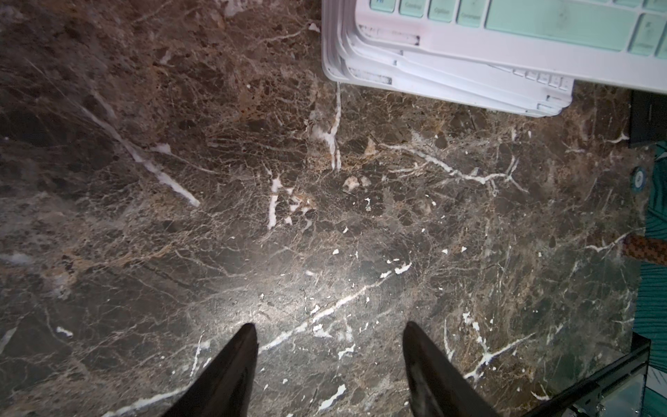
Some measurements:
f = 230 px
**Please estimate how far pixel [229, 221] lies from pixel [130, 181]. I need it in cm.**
6.6 cm

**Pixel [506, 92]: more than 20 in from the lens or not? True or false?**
false

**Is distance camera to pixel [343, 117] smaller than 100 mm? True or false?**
false

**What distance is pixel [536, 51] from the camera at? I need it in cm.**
15.5 cm

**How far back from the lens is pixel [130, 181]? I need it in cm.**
15.6 cm

